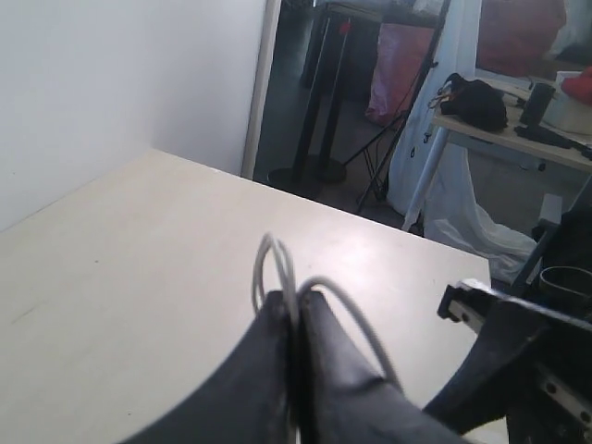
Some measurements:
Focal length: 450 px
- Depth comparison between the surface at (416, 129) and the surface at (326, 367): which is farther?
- The surface at (416, 129).
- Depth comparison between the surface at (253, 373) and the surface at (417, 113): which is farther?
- The surface at (417, 113).
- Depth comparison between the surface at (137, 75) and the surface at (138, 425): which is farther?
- The surface at (137, 75).
